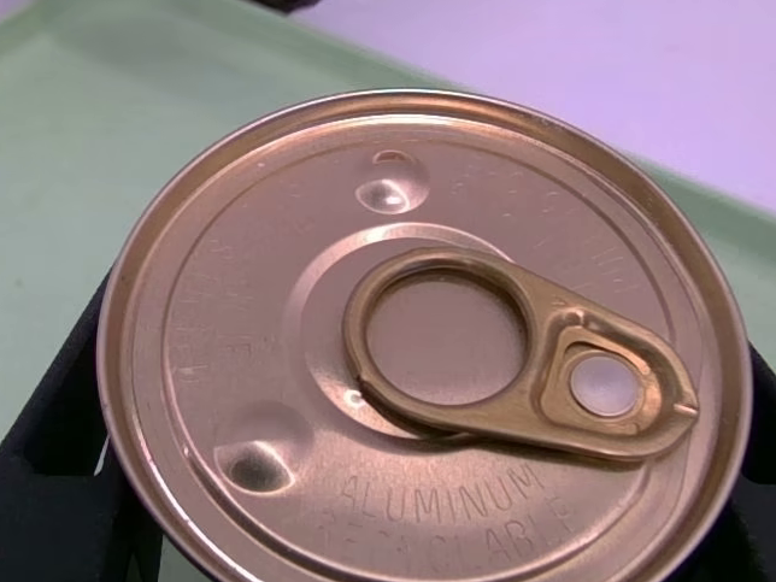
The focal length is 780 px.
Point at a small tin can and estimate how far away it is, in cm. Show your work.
Location: (424, 353)
Opposite edges: (98, 373), (748, 373)
Span in the image = 748 - 98 = 650 px
True span ≈ 6.8 cm
Depth = focal length * true span / span in the image = 780 * 6.8 / 650 = 8.2 cm
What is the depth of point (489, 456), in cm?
7.7
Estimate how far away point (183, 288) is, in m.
0.087
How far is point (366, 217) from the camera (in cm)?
9.2
